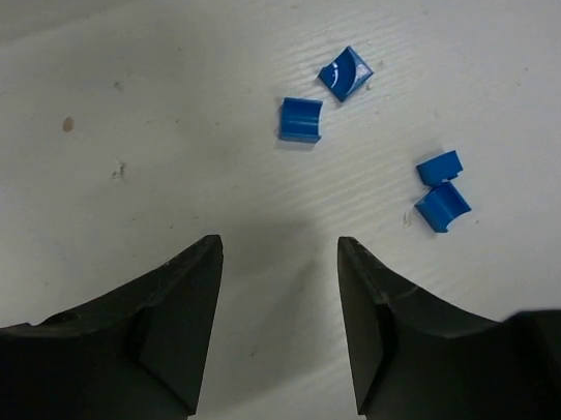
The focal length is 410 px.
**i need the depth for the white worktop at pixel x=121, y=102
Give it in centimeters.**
That's 16.3 centimeters.

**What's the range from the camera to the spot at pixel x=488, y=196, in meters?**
About 0.178 meters.

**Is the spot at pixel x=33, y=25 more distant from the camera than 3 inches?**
yes

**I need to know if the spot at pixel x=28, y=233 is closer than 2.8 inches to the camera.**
no

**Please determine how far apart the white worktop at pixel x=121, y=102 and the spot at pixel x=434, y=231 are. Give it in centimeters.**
About 14.1 centimeters, straight-line.

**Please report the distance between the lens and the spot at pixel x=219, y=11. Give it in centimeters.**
Close to 16.8 centimeters.

